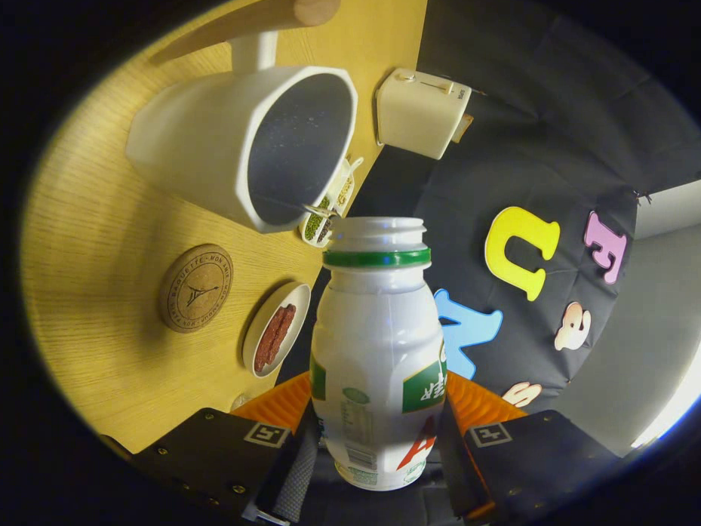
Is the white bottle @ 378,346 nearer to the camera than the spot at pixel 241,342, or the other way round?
Going with the white bottle @ 378,346.
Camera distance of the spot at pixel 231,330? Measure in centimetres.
Around 27.0 centimetres.
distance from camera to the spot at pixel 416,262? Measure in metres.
Its depth is about 0.082 metres.
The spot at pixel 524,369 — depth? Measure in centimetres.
Close to 64.7 centimetres.
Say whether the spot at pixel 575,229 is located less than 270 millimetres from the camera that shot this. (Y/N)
N.
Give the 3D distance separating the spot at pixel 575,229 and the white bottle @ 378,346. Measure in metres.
Estimated: 0.953 metres.
